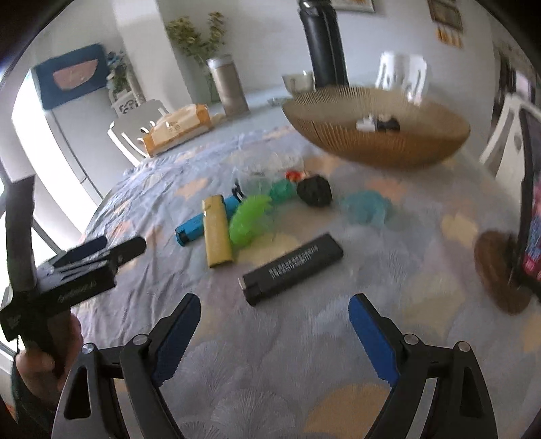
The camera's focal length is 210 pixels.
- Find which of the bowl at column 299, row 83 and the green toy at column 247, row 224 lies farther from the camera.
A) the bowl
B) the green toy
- A) the bowl
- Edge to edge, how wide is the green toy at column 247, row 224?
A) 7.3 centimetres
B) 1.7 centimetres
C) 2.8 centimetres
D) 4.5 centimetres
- C) 2.8 centimetres
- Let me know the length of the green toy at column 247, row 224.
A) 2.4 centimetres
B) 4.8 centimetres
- B) 4.8 centimetres
